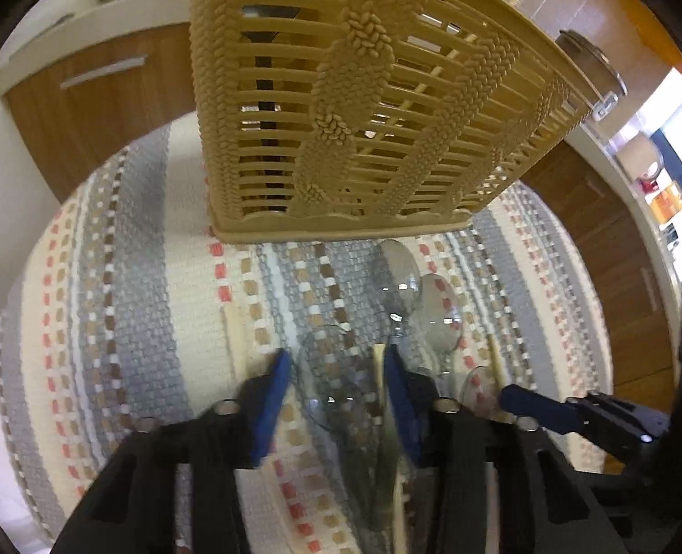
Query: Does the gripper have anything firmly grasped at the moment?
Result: No, its fingers are open over the utensils and nothing looks firmly grasped.
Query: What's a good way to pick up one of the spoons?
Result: Grip it gently by the handle.
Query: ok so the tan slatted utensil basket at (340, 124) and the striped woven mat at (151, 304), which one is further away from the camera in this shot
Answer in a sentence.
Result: Between the tan slatted utensil basket at (340, 124) and the striped woven mat at (151, 304), the one lying at greater depth is the striped woven mat.
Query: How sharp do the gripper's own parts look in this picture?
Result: Somewhat blurry.
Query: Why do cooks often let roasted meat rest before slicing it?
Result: Resting helps the meat keep more of its juices when it is cut.
